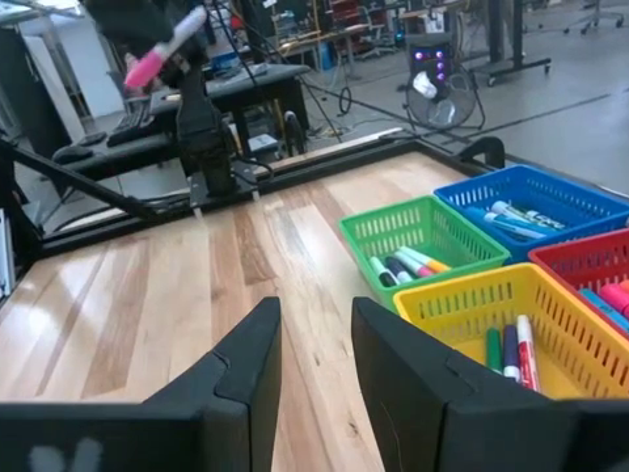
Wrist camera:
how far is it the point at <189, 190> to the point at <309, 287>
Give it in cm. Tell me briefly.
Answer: Roughly 41.8 cm in a straight line.
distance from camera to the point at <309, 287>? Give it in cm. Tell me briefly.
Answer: 47.8 cm, roughly.
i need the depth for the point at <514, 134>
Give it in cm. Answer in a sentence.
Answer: Its depth is about 312.0 cm.
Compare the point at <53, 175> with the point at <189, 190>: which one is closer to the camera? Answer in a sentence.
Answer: The point at <53, 175> is closer.
